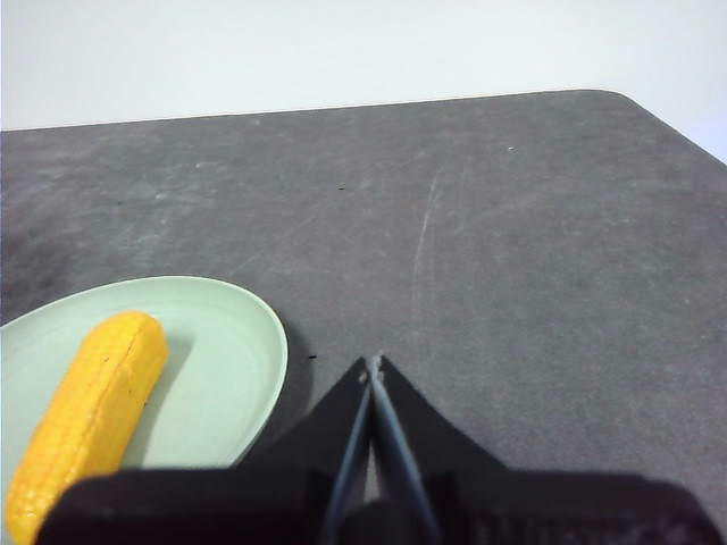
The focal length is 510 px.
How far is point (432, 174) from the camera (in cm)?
52.5
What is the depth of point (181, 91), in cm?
73.8
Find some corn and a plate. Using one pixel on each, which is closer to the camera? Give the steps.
Corn: at (95, 409), depth ≈ 23.7 cm
Plate: at (244, 365), depth ≈ 30.3 cm
Comparison: 23.7 < 30.3
Closer to the camera: corn
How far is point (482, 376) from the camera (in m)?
0.289
